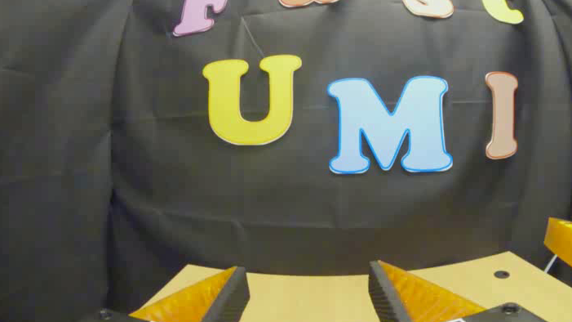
the spot at pixel x=391, y=184 observed depth: 76 cm
the spot at pixel x=299, y=180 distance from viewpoint: 81 cm
depth reading for the spot at pixel x=424, y=234: 74 cm
range the spot at pixel x=494, y=11 to the spot at pixel x=299, y=180: 116 cm
the spot at pixel x=277, y=27 camera depth: 83 cm
the spot at pixel x=501, y=232 depth from viewpoint: 68 cm
the spot at pixel x=197, y=55 observed depth: 88 cm
distance from the spot at pixel x=501, y=232 to the spot at pixel x=391, y=184: 53 cm
